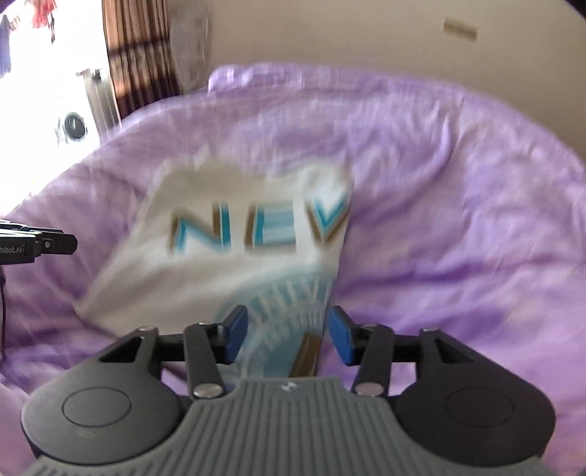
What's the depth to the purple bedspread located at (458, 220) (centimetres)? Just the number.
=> 31.9
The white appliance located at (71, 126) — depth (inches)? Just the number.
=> 60.7
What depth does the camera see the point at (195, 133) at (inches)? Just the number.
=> 21.2
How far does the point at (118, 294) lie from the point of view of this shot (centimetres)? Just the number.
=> 22.4
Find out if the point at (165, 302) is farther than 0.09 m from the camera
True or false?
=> True
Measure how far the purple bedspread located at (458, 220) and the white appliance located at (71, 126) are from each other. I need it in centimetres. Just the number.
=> 253.2
